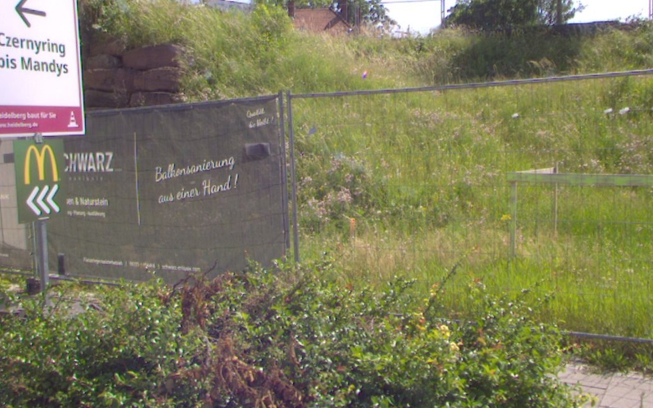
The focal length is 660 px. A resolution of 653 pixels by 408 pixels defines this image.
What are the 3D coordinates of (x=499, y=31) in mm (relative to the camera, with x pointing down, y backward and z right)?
(-5911, -23426, 6176)

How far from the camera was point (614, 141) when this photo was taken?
1269 centimetres

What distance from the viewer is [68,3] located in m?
4.35

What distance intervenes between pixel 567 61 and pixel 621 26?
8.66 feet

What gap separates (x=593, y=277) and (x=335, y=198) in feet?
14.9

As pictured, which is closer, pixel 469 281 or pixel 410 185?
pixel 469 281

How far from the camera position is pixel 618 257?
22.5 feet

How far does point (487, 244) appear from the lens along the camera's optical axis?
7.34 metres

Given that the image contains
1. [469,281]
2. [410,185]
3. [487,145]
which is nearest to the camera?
[469,281]

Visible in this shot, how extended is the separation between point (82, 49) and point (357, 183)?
6.33 metres

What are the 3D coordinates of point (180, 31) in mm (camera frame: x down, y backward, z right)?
(-3695, -14445, -3270)

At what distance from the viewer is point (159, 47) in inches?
555

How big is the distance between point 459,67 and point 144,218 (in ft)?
56.0

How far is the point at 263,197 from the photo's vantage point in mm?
5880

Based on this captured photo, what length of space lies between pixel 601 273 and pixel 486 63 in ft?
52.7

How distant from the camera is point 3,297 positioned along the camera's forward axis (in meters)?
7.21

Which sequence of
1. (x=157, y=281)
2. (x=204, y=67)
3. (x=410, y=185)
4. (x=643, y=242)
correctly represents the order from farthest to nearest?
(x=204, y=67) → (x=410, y=185) → (x=643, y=242) → (x=157, y=281)

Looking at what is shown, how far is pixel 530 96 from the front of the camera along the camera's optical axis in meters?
15.7

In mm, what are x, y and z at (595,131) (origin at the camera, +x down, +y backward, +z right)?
(-1406, -13317, 5366)

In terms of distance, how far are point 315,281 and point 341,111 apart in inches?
280

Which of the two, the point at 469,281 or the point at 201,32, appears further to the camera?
the point at 201,32

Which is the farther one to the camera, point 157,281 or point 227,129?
point 157,281

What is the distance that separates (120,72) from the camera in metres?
14.0
